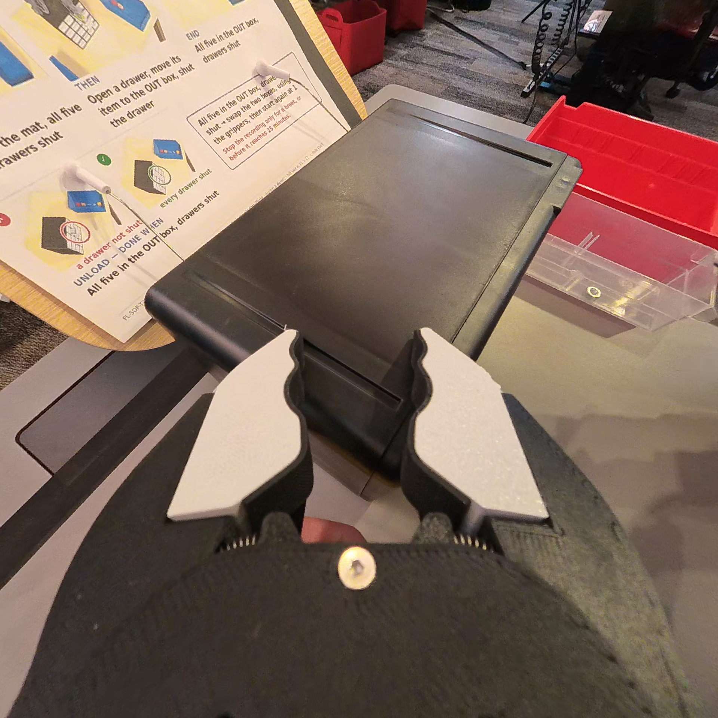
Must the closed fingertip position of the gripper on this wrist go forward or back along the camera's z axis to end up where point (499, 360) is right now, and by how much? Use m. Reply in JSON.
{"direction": "forward", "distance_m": 0.240}

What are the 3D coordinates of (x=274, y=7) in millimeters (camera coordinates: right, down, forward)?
(-70, -292, 251)

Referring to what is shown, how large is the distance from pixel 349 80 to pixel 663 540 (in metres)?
0.551

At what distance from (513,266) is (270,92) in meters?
0.246

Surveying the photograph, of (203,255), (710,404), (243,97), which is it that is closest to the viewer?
(203,255)

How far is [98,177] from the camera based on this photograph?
0.182 meters

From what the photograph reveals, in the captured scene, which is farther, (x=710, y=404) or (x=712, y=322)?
(x=712, y=322)

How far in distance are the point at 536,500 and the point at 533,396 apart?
0.346 m

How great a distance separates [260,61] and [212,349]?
0.252 metres

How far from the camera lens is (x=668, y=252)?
0.370 metres

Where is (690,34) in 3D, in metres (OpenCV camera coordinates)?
(1.418, -1.387, 1.290)

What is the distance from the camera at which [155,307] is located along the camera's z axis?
15.6cm

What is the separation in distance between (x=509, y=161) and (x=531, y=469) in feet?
0.733

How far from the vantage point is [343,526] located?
0.295 m

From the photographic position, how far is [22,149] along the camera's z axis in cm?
16.2

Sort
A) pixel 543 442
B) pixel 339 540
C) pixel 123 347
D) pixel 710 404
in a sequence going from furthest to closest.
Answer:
pixel 710 404, pixel 339 540, pixel 123 347, pixel 543 442

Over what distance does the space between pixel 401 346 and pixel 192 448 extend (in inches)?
3.76

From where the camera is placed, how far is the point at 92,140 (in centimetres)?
18.0

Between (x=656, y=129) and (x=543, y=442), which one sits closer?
(x=543, y=442)

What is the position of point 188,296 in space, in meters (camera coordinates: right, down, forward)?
(-0.087, -0.032, 0.154)

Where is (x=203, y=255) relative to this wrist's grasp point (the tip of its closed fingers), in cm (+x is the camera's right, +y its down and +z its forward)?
(-8.6, -4.7, 2.4)

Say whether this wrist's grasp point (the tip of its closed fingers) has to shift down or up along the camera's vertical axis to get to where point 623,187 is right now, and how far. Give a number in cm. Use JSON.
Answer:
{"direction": "up", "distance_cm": 28.1}

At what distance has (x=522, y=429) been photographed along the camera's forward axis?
0.079 meters

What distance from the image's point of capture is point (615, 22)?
1161mm

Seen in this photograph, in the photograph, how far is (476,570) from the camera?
4.9 cm

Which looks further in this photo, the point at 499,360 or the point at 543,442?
the point at 499,360

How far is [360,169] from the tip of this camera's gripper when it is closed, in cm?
13.3
